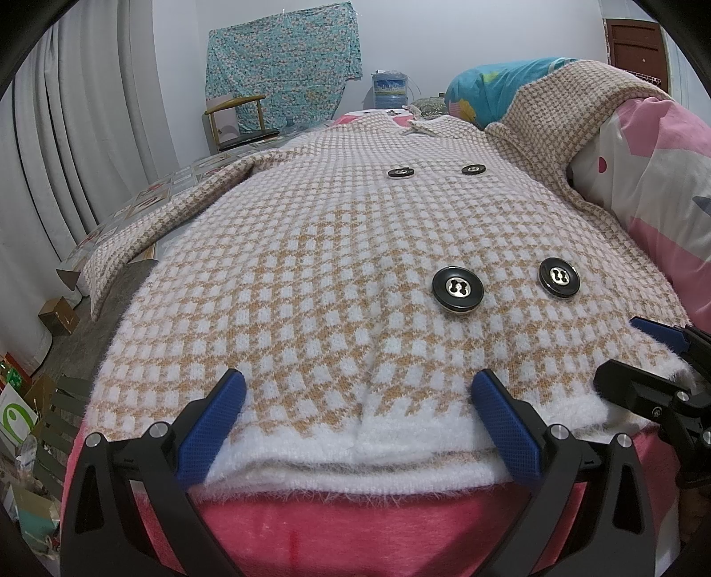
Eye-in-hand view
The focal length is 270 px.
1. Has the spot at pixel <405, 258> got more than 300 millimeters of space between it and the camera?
No
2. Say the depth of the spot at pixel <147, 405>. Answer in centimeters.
Estimated at 9.7 centimeters.
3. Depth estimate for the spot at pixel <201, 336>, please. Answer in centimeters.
Somewhere near 12.9 centimeters.
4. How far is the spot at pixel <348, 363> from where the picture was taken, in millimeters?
Roughly 110 millimeters.
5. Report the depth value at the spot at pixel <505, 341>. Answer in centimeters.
Estimated at 11.0 centimeters.
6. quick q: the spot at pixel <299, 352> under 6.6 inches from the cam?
Yes
